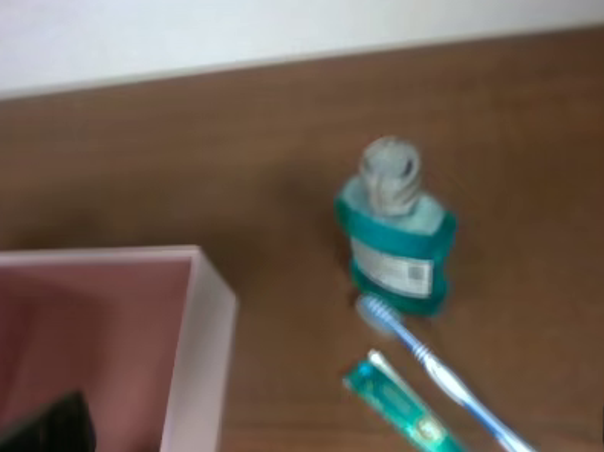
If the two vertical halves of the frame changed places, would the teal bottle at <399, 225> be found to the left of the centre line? Yes.
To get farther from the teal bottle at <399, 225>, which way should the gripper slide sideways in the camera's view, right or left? Left.
